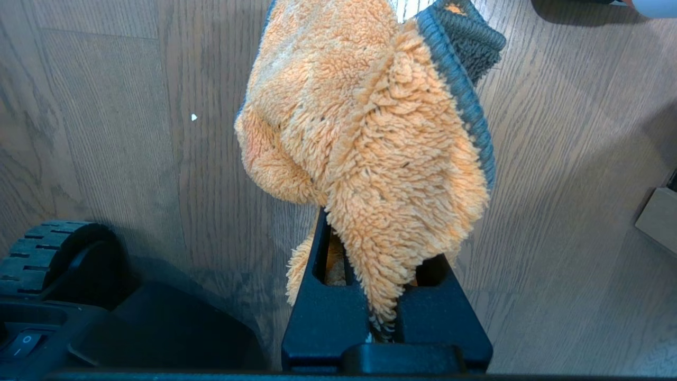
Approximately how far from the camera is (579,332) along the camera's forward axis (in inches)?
20.30

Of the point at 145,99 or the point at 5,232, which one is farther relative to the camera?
the point at 5,232

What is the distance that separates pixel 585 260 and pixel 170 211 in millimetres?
575

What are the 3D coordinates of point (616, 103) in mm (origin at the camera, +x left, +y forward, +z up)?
(-318, 381, 104)

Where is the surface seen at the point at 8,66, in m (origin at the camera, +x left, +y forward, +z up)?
(0.377, 0.380, 0.145)

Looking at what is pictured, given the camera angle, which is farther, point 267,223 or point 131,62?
point 267,223

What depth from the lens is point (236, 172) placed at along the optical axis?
431 millimetres

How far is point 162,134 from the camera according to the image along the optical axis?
1.348 ft

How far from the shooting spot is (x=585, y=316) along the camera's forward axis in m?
0.502

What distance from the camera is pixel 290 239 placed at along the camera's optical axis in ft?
1.556

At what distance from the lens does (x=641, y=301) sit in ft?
1.613

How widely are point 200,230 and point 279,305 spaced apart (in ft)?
0.549

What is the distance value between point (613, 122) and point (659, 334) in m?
0.370

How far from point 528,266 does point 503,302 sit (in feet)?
0.224

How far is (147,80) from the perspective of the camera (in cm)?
38.4

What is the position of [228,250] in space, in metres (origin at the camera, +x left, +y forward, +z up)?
(0.159, 0.483, -0.081)

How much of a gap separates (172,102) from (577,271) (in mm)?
579

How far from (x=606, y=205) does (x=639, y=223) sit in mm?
53

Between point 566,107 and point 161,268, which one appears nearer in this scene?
point 566,107

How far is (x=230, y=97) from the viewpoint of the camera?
39.0 centimetres

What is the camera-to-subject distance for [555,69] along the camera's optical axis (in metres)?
0.368
